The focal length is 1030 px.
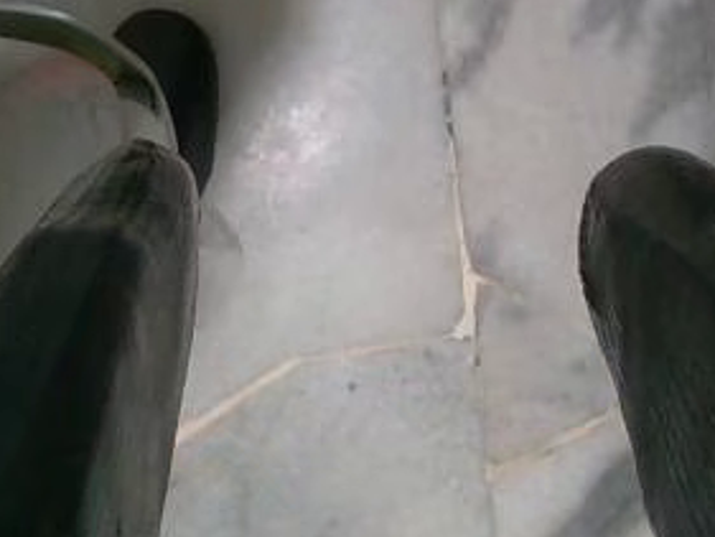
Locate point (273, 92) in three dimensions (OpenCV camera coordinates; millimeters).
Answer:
(-52, -108, 622)

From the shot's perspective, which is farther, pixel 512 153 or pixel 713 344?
pixel 512 153

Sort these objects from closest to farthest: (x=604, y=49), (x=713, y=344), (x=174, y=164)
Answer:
(x=713, y=344)
(x=174, y=164)
(x=604, y=49)

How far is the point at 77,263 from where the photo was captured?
2.83 inches

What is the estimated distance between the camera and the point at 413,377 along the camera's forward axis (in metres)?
0.674

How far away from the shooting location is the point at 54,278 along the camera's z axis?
0.070 m

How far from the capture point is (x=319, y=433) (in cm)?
67.6

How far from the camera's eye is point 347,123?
0.632 metres

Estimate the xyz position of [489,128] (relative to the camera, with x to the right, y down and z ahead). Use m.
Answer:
(0.082, -0.088, 0.644)

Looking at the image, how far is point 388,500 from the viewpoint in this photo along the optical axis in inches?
27.23

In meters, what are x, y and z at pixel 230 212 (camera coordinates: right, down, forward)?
(-0.080, -0.035, 0.637)

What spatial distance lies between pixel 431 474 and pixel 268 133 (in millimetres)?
245

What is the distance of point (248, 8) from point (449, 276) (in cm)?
21.0

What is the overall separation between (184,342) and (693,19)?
2.029 ft

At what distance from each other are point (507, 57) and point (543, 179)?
8.1cm

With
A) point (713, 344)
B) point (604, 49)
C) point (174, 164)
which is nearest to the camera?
point (713, 344)

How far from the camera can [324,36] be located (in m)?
0.617

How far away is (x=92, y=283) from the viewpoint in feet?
0.231

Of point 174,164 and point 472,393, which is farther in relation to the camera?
point 472,393

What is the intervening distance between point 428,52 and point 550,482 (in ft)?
0.959

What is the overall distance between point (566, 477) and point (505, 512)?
0.046 metres

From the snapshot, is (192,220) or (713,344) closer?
(713,344)

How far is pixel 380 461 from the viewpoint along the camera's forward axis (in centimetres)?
68.5
